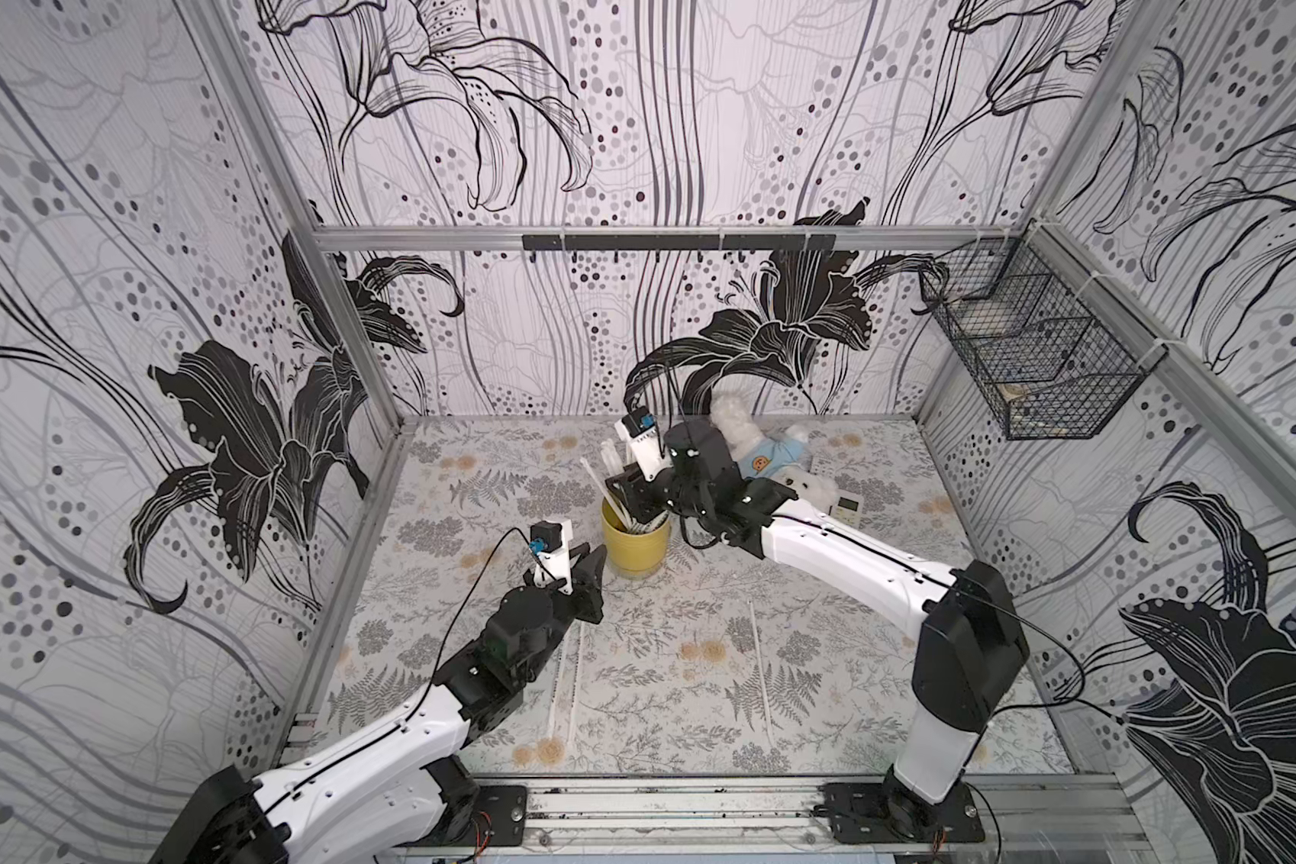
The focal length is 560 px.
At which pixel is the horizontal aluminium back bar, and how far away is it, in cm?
(668, 237), 96.3 cm
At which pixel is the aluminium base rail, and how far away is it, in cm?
(557, 814), 76.5 cm
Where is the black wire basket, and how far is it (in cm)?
(1043, 336), 91.1 cm
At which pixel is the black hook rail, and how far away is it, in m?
(528, 242), 0.925 m
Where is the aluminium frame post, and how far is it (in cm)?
(214, 24), 70.1 cm
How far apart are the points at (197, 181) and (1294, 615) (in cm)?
134.3
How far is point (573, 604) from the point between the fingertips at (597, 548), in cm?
11.2
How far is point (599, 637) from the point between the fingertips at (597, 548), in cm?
21.2
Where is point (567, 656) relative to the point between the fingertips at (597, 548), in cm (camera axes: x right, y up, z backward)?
-5.5, -19.0, -11.0
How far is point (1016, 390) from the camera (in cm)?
86.1
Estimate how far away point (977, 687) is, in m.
0.47
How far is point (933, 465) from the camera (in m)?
1.18
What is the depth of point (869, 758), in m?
0.80
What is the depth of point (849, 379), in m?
1.21
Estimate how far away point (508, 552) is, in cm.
102.8
